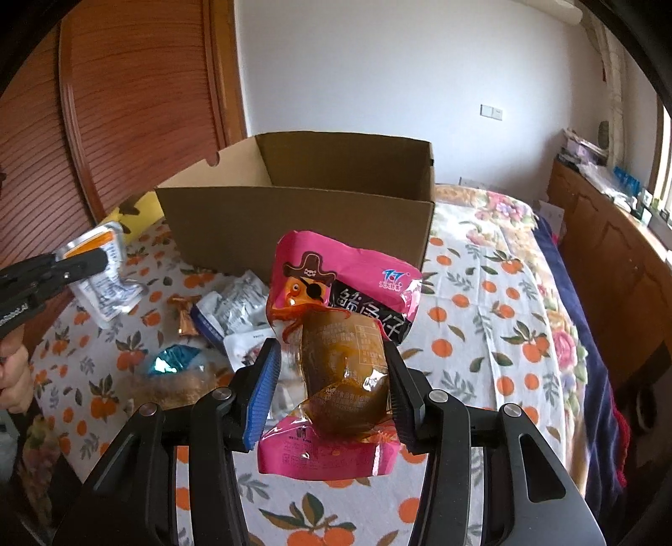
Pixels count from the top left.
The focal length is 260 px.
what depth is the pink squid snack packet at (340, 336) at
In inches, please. The depth of the pink squid snack packet at (340, 336) is 3.9 in.
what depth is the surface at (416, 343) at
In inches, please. The depth of the surface at (416, 343) is 8.9 in.
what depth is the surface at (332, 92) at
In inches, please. The depth of the surface at (332, 92) is 62.1 in.
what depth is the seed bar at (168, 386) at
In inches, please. The depth of the seed bar at (168, 386) is 6.8 in.
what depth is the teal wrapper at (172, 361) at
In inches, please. The depth of the teal wrapper at (172, 361) is 7.7 in.
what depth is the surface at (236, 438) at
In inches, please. The depth of the surface at (236, 438) is 2.4 in.
